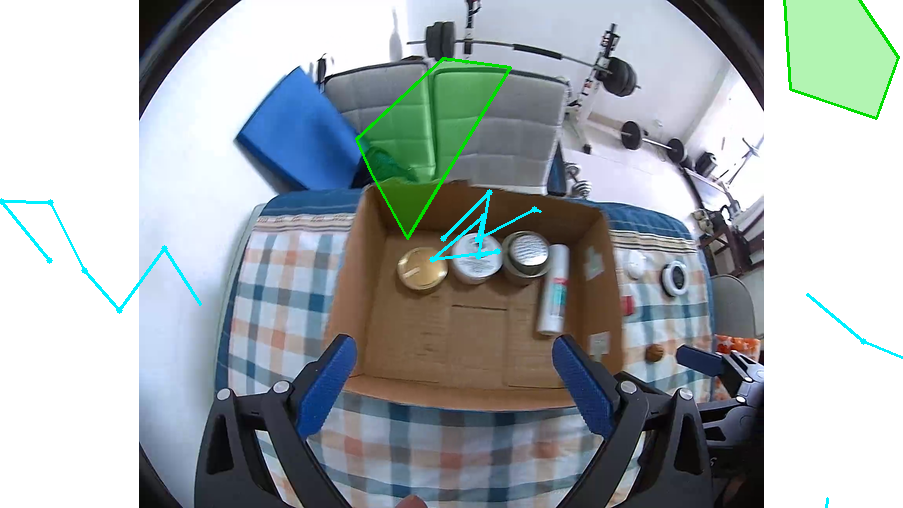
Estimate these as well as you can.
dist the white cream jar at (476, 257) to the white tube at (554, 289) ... 5.0 inches
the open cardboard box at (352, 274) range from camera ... 10.8 inches
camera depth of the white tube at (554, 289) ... 13.0 inches
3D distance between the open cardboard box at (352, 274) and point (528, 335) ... 10.2 inches
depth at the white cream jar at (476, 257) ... 13.3 inches
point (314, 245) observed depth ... 15.1 inches
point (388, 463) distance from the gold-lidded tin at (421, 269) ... 12.1 inches
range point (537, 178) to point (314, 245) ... 29.9 inches
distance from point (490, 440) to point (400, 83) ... 36.2 inches
